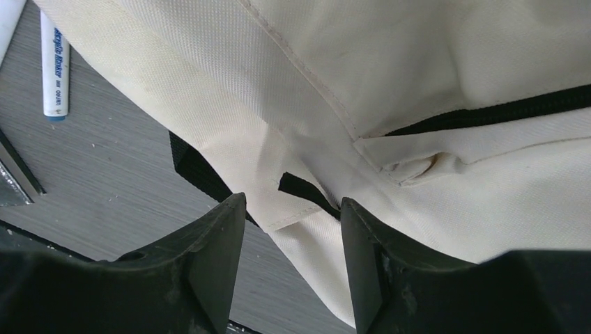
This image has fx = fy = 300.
(1) A helper must lay a rope straight from the camera to one object. Which requires the longest rope, the black zip at (567, 100) or the blue-capped marker at (54, 43)?
Solution: the blue-capped marker
(2) If a marble started at the blue-capped marker at (54, 43) and rolled straight toward the left edge of the photo, would it cross the photo's centre line?
Solution: no
(3) To help a person at the camera spot the blue-capped marker at (54, 43), should I tell them it's left or right of the black zip at (567, 100)?
Solution: left
(4) Which vertical edge of the picture, right or left, is furthest from the black zip at (567, 100)?
Solution: left
